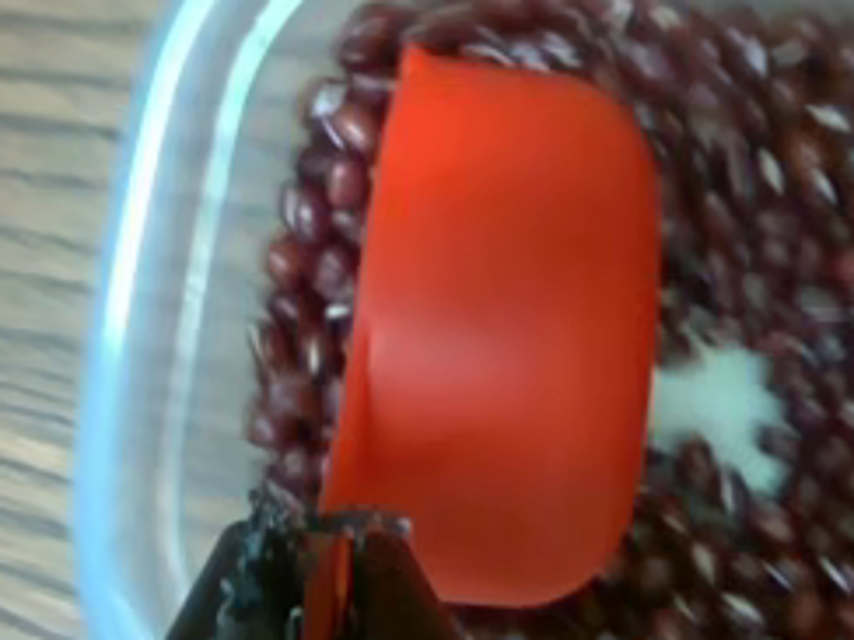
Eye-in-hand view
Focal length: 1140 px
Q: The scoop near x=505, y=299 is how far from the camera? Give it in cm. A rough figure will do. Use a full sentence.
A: The scoop near x=505, y=299 sits 12 centimetres from the camera.
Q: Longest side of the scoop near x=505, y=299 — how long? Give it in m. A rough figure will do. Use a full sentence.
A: Lengthwise, the scoop near x=505, y=299 comes in at around 0.06 metres.
